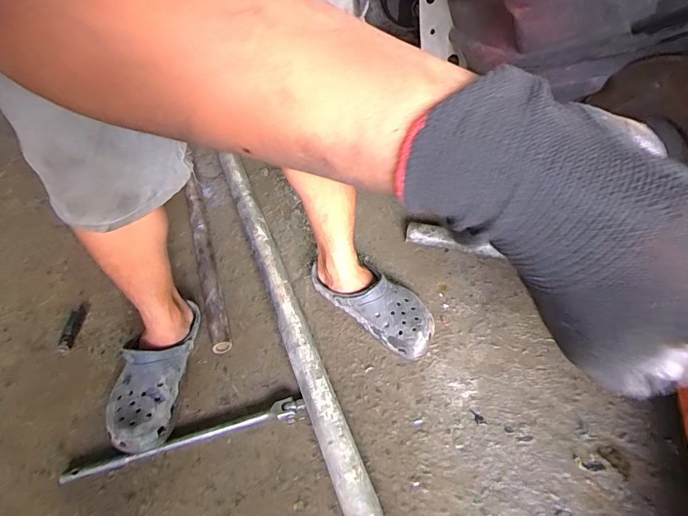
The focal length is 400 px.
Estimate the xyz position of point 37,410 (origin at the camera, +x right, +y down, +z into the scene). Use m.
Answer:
(-0.517, 0.257, 0.682)

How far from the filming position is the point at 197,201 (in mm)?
966

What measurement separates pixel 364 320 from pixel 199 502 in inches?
14.48

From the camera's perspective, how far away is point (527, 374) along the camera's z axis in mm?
676

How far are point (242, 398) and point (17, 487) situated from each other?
1.141ft

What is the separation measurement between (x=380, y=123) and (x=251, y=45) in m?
0.053

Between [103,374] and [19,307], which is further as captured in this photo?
[19,307]

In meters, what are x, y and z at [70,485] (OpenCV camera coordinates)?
(-0.401, 0.334, 0.594)

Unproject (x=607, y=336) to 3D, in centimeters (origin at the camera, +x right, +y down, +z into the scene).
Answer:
(8.5, 2.5, 13.1)

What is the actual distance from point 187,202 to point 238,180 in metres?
0.128

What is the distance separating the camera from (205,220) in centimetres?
93.8

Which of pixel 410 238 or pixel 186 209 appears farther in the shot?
pixel 186 209

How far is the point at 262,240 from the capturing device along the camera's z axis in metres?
0.832

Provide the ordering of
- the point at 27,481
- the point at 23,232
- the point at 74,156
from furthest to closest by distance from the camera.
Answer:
the point at 23,232 > the point at 27,481 > the point at 74,156

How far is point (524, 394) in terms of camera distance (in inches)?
25.80

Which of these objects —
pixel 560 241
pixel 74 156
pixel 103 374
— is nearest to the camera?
pixel 560 241

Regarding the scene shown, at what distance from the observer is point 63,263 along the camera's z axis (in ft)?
2.988

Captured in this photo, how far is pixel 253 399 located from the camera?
66.9 centimetres

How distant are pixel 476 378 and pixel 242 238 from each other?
578mm

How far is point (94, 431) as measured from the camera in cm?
67.2

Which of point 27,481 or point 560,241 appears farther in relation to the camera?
point 27,481

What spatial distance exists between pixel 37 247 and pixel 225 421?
661 millimetres

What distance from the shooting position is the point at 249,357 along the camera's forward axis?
722 mm
